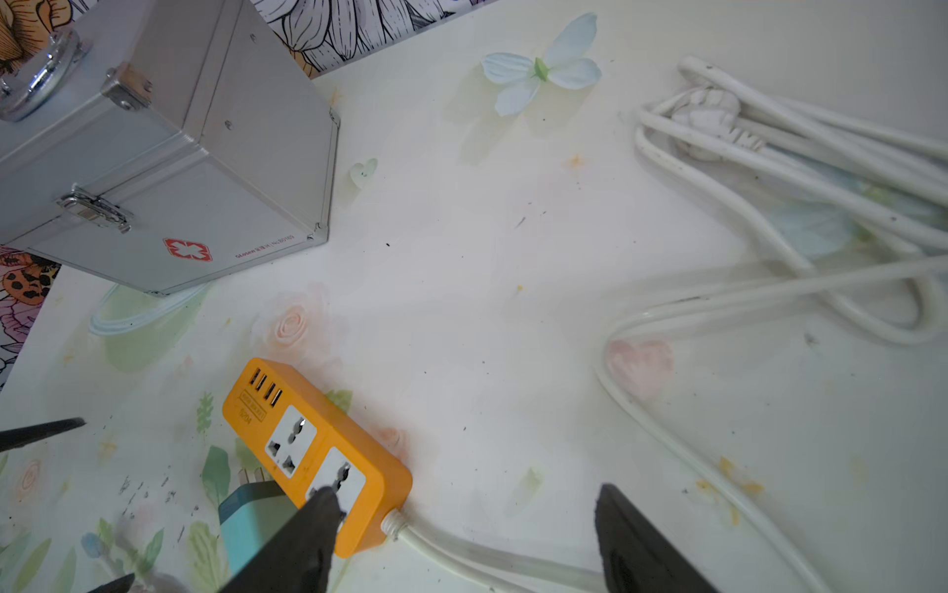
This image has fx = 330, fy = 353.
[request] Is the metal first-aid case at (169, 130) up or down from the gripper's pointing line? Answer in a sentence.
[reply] For pointing at the metal first-aid case at (169, 130), the required vertical shift in the end effector's frame is up.
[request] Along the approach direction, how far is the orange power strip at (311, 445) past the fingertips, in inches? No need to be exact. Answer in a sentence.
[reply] The remaining forward travel before the fingers are even with the orange power strip at (311, 445) is 4 inches.
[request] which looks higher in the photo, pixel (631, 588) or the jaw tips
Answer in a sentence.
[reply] In the photo, the jaw tips appear higher than pixel (631, 588).
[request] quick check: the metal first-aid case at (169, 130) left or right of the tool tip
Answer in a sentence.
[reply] To reach the metal first-aid case at (169, 130), the hand has to go left.
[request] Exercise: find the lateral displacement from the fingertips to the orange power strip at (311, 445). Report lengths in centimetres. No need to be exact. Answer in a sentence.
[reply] Lining my fingers up with the orange power strip at (311, 445) takes a sideways move of 10 centimetres to the left.
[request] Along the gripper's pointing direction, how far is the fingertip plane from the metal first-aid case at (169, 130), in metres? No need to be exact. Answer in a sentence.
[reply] Projected onto the approach axis, the distance from the fingertips to the metal first-aid case at (169, 130) comes to 0.18 metres.
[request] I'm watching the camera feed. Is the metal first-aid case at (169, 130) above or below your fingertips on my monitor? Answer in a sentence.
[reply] In the 2D image, the metal first-aid case at (169, 130) is above the fingertips.
